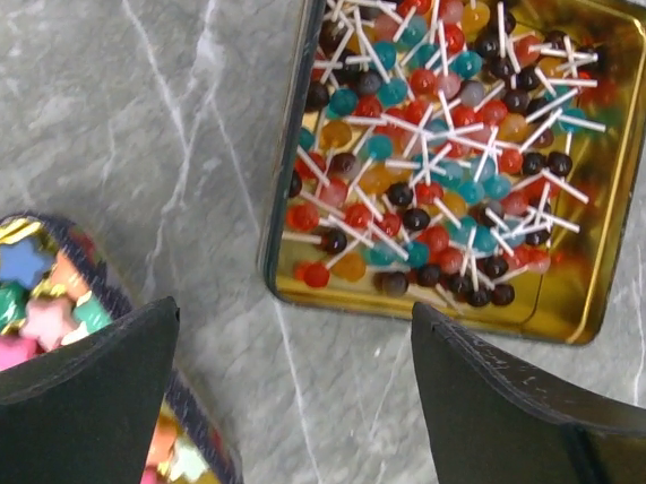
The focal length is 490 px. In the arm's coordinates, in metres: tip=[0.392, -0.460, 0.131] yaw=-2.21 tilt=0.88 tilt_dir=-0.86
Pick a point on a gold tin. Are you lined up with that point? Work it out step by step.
Gold tin: at (554, 312)
Where the gripper would land, going straight down: (247, 282)
Offset right in the picture ≈ 0.168 m
Offset up in the picture ≈ -0.017 m
Picture right, in the arm's axes = (cos(yaw), sin(yaw)) = (cos(-2.21), sin(-2.21)) = (-0.597, -0.803)
Picture up, in the arm's axes = (-sin(yaw), cos(yaw)) = (0.803, -0.597)
Move = offset right × picture right + offset up × picture up = 0.168 × (-0.597, -0.803) + (-0.017) × (0.803, -0.597) = (-0.114, -0.125) m
Goal = tip + move = (0.392, -0.460) + (-0.114, -0.125) = (0.278, -0.585) m
Distance to move = √((-0.114)² + (-0.125)²) = 0.169 m
Lined up (within 0.02 m)? 0.169 ≥ 0.02, so no
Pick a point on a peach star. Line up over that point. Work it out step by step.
Peach star: at (48, 326)
Where the gripper would land, going straight down: (247, 282)
Offset right in the picture ≈ -0.091 m
Offset up in the picture ≈ -0.017 m
Picture right, in the arm's axes = (cos(yaw), sin(yaw)) = (cos(-2.21), sin(-2.21)) = (-0.597, -0.803)
Picture up, in the arm's axes = (-sin(yaw), cos(yaw)) = (0.803, -0.597)
Move = offset right × picture right + offset up × picture up = -0.091 × (-0.597, -0.803) + (-0.017) × (0.803, -0.597) = (0.041, 0.083) m
Goal = tip + move = (0.392, -0.460) + (0.041, 0.083) = (0.433, -0.377) m
Distance to move = √(0.041² + 0.083²) = 0.093 m
Lined up already (within 0.02 m)? 0.093 ≥ 0.02, so no
